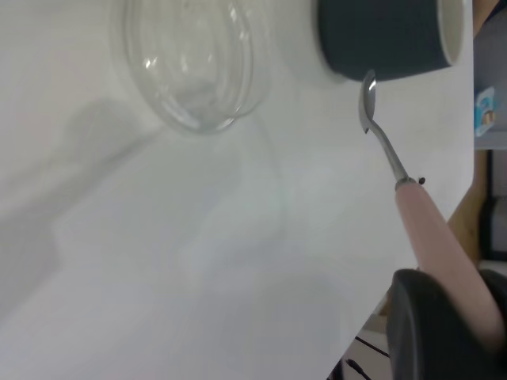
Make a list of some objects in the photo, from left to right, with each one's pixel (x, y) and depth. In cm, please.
- clear glass bowl: [201, 66]; 26.8 cm
- dark gray cup: [395, 39]; 33.6 cm

